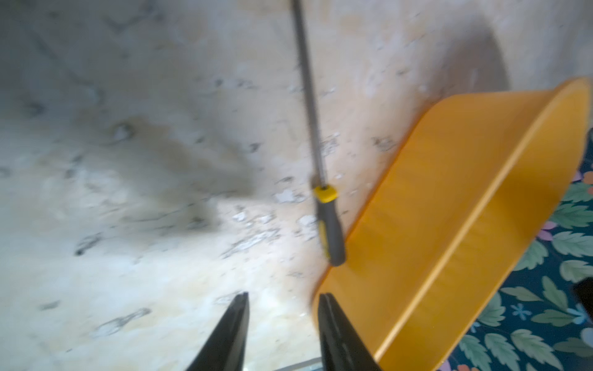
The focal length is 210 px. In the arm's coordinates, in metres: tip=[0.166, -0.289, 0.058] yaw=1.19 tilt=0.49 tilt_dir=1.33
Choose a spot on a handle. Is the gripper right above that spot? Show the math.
Handle: pixel (326, 195)
Spot straight below the gripper: (252, 242)
Error right in the image ~ 0.049 m
Error up in the image ~ 0.025 m
Image right, in the arm's axes = (cos(yaw), sin(yaw)) = (cos(1.19), sin(1.19)) = (0.372, 0.928)
Image up, in the arm's axes = (-sin(yaw), cos(yaw)) = (-0.928, 0.372)
Move = error right * image right + error up * image up = 0.049 * (0.372, 0.928) + 0.025 * (-0.928, 0.372) = (-0.005, 0.055) m
Goal = tip + move = (0.166, -0.289) + (-0.005, 0.055) = (0.161, -0.234) m
Length of the move = sqrt((-0.005)**2 + 0.055**2) = 0.055 m
Lined up (within 0.02 m)? 0.055 >= 0.02, so no
